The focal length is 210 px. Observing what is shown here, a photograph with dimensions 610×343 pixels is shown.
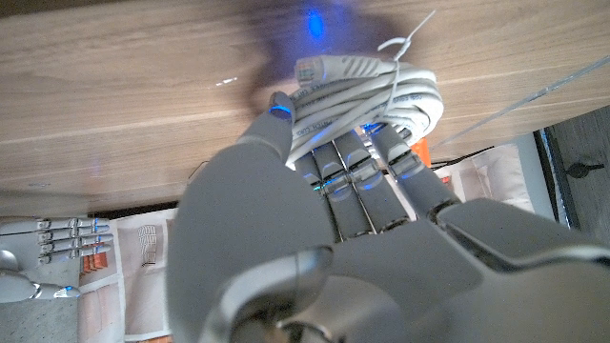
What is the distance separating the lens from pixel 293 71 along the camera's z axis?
166mm

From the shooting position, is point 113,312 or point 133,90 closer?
point 133,90

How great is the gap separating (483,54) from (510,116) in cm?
25.7

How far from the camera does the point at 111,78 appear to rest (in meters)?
0.147

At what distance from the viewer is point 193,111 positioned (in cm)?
20.4

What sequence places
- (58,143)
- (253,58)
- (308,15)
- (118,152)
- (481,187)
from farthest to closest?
(481,187) → (118,152) → (58,143) → (253,58) → (308,15)

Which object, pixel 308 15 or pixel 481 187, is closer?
pixel 308 15

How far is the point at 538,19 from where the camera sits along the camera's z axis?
146 millimetres

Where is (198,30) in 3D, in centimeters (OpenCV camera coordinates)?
(-6.1, -7.9, 12.0)

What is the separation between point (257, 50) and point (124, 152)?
25.5 cm

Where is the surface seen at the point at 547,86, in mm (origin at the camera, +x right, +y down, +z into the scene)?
(290, -106, 254)

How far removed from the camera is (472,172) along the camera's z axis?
724mm

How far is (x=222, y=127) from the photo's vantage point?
243 mm

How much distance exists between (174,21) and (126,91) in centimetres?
8.5

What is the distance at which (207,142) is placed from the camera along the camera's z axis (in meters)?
0.282

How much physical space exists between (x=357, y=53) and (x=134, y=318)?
1017mm

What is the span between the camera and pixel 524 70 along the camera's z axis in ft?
0.693

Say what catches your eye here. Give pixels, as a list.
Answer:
- coil (371,90)
